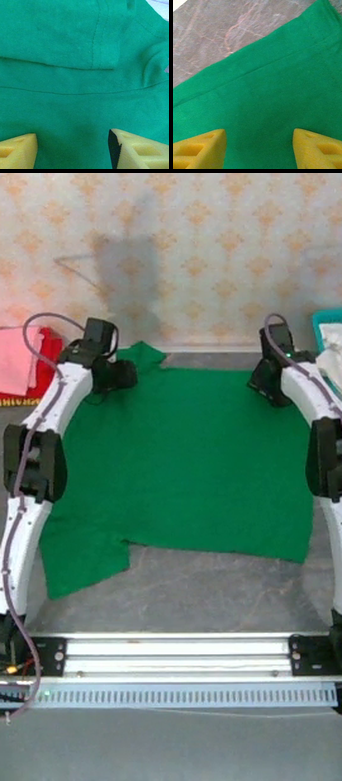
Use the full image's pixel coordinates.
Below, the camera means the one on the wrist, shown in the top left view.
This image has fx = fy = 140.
approach-axis distance from the fingertips to the green t-shirt seen at (65, 52):
3.1 centimetres.
fingertip-to-green t-shirt seen at (65, 52) lateral offset:
0.5 centimetres to the left.
Tool tip up/down in camera frame to the green t-shirt seen at (65, 52):
Up.
